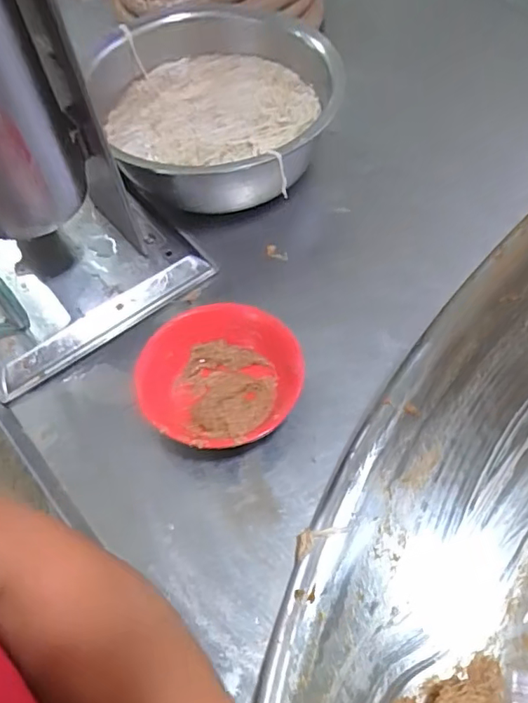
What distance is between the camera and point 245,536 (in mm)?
519

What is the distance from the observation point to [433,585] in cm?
46.9

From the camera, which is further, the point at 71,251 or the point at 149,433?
the point at 71,251

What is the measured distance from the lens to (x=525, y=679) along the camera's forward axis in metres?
0.399

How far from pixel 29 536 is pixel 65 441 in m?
0.329

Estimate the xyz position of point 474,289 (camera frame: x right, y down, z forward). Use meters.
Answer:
(0.189, -0.053, 0.476)

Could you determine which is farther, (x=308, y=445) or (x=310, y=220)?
(x=310, y=220)

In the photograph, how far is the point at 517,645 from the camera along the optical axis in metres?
0.422

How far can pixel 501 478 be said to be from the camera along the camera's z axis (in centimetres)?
49.0

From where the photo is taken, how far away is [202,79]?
0.814 m

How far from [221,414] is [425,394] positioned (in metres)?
0.215

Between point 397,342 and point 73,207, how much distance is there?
0.382 m

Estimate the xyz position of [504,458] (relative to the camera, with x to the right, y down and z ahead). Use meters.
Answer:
(0.234, 0.104, 0.491)

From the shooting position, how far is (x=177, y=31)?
0.816 meters

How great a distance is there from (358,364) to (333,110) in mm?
308

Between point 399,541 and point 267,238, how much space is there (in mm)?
431

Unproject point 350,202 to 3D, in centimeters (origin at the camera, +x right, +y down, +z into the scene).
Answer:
(12.2, -20.0, 76.3)

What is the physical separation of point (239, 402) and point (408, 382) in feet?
0.608

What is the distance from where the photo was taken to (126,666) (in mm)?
259

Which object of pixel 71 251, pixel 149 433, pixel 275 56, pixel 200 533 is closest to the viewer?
pixel 200 533

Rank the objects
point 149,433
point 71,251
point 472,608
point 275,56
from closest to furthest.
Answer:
point 472,608
point 149,433
point 71,251
point 275,56

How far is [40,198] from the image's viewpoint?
569 millimetres

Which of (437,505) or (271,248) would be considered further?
(271,248)
